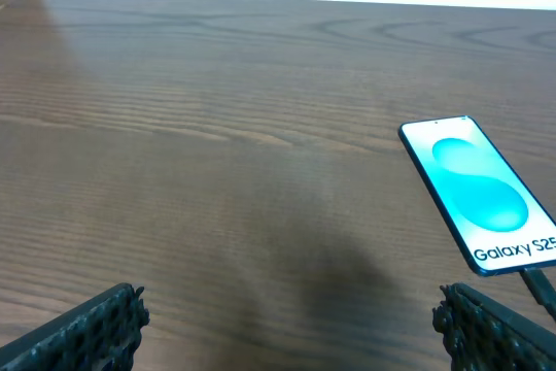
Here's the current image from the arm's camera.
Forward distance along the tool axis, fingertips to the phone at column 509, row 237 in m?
Depth-wise, along the approach, the phone at column 509, row 237 lies in front of the fingers by 0.128 m.
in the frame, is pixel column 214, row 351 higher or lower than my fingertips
Pixel column 214, row 351 is lower in the frame.
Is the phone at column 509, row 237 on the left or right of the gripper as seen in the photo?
Relative to my fingers, the phone at column 509, row 237 is on my right.
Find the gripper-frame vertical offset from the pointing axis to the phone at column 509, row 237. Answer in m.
The up/down move of the end effector in its own frame that lines it up with the phone at column 509, row 237 is 0.066 m down.
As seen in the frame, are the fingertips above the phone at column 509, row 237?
No.
